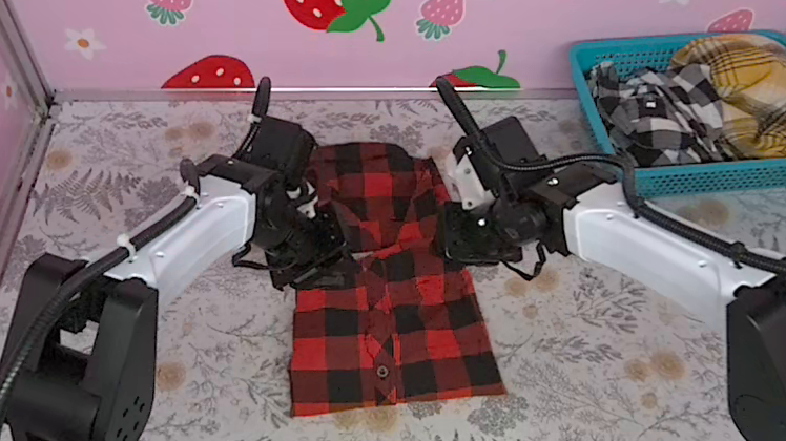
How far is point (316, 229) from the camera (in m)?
0.844
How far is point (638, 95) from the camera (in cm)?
111.7
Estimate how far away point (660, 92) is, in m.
1.118
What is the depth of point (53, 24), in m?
1.158
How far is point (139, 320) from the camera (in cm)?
50.4
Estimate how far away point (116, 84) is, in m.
1.262
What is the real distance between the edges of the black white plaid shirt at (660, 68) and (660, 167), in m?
0.179
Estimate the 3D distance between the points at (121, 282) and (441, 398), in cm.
49.8
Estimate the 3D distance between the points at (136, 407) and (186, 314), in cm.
46.2
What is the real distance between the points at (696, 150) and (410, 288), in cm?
45.0
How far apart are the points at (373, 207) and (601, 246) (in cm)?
47.3
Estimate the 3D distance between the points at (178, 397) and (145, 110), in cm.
48.6
